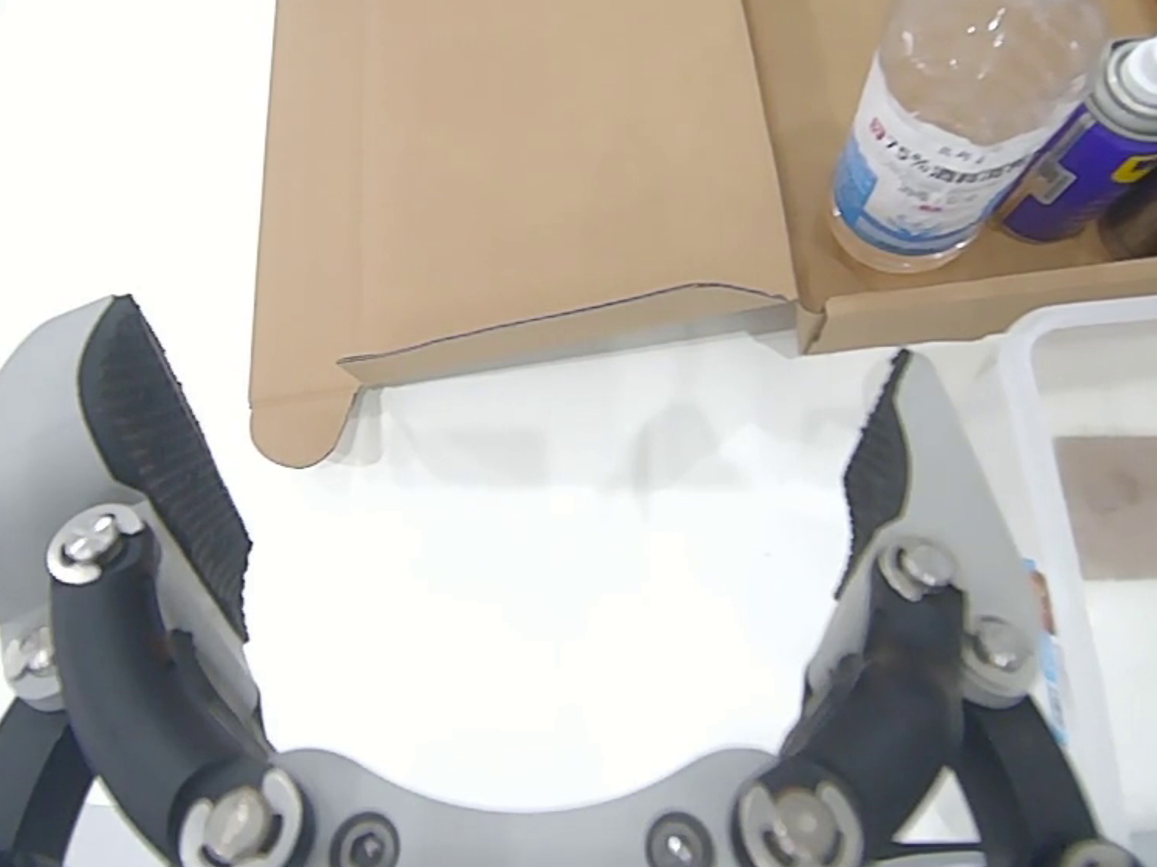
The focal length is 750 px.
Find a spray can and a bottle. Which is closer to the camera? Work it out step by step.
Spray can: at (1148, 98), depth ≈ 24.5 cm
Bottle: at (996, 34), depth ≈ 21.2 cm
Comparison: 21.2 < 24.5
Closer to the camera: bottle
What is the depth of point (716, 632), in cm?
31.9
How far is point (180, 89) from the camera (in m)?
0.459
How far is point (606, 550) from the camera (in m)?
0.337
